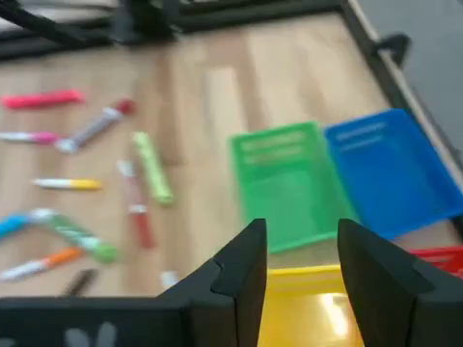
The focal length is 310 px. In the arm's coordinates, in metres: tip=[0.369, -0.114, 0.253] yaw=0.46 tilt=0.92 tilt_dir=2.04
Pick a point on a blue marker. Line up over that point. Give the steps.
Blue marker: pixel (14, 222)
Where the gripper would land: (283, 323)
Gap right in the picture ≈ -0.330 m
Gap up in the picture ≈ 0.110 m
Picture right, in the arm's axes = (cos(yaw), sin(yaw)) = (cos(0.46), sin(0.46)) = (0.896, 0.444)
Picture up, in the arm's axes = (-sin(yaw), cos(yaw)) = (-0.444, 0.896)
Move = gap right × picture right + gap up × picture up = -0.330 × (0.896, 0.444) + 0.110 × (-0.444, 0.896) = (-0.345, -0.048) m
Goal = tip + move = (0.369, -0.114) + (-0.345, -0.048) = (0.024, -0.162) m
Distance to move = √((-0.345)² + (-0.048)²) = 0.348 m
Lined up before moving (within 0.02 m)? 0.348 ≥ 0.02, so no
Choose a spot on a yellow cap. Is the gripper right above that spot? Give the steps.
Yellow cap: pixel (79, 183)
Where the gripper would land: (283, 323)
Gap right in the picture ≈ -0.269 m
Gap up in the picture ≈ 0.167 m
Picture right, in the arm's axes = (cos(yaw), sin(yaw)) = (cos(0.46), sin(0.46)) = (0.896, 0.444)
Picture up, in the arm's axes = (-sin(yaw), cos(yaw)) = (-0.444, 0.896)
Move = gap right × picture right + gap up × picture up = -0.269 × (0.896, 0.444) + 0.167 × (-0.444, 0.896) = (-0.315, 0.030) m
Goal = tip + move = (0.369, -0.114) + (-0.315, 0.030) = (0.054, -0.084) m
Distance to move = √((-0.315)² + 0.030²) = 0.316 m
Lined up (within 0.02 m)? 0.316 ≥ 0.02, so no
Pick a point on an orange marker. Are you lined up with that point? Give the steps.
Orange marker: pixel (34, 266)
Where the gripper would land: (283, 323)
Gap right in the picture ≈ -0.288 m
Gap up in the picture ≈ 0.057 m
Picture right, in the arm's axes = (cos(yaw), sin(yaw)) = (cos(0.46), sin(0.46)) = (0.896, 0.444)
Picture up, in the arm's axes = (-sin(yaw), cos(yaw)) = (-0.444, 0.896)
Move = gap right × picture right + gap up × picture up = -0.288 × (0.896, 0.444) + 0.057 × (-0.444, 0.896) = (-0.283, -0.077) m
Goal = tip + move = (0.369, -0.114) + (-0.283, -0.077) = (0.086, -0.191) m
Distance to move = √((-0.283)² + (-0.077)²) = 0.293 m
Lined up (within 0.02 m)? 0.293 ≥ 0.02, so no
